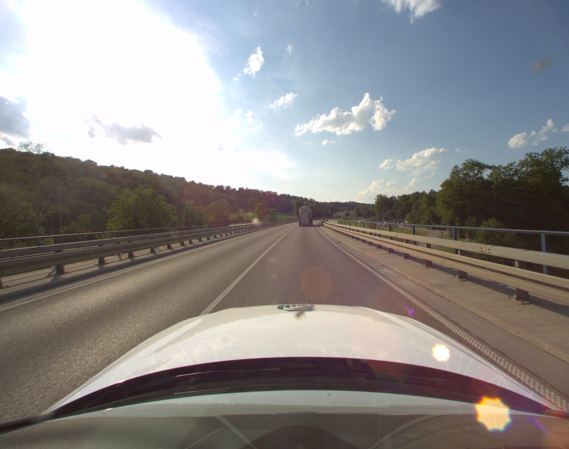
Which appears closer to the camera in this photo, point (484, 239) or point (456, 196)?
point (484, 239)

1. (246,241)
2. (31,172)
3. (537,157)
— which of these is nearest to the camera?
(246,241)

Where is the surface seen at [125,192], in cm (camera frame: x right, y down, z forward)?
(-2277, -455, 3384)

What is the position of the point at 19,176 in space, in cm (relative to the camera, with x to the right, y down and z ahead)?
(-3562, -644, 3228)

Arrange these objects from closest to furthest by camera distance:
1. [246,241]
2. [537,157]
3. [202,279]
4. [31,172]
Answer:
[202,279]
[246,241]
[31,172]
[537,157]

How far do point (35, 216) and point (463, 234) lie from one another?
278 ft

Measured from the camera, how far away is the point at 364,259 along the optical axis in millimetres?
8588

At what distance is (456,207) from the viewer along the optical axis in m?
62.3

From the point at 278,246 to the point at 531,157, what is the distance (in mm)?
89992

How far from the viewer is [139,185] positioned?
127 ft

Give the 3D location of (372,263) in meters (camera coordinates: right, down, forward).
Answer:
(2.98, 1.29, 7.73)

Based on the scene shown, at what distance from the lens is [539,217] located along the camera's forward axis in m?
64.8

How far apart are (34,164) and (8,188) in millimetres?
6383

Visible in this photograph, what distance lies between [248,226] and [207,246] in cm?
1389

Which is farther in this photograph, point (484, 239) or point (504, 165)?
point (504, 165)

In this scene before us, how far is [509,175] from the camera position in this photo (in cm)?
6395

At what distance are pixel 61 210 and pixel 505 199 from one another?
298 ft

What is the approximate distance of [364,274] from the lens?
20.4ft

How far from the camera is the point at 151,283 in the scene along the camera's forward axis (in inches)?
230

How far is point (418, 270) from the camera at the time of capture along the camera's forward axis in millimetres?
6015

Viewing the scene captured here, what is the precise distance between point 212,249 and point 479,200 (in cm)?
6727

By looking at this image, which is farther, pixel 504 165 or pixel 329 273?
pixel 504 165

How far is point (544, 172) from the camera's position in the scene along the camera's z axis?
188 ft
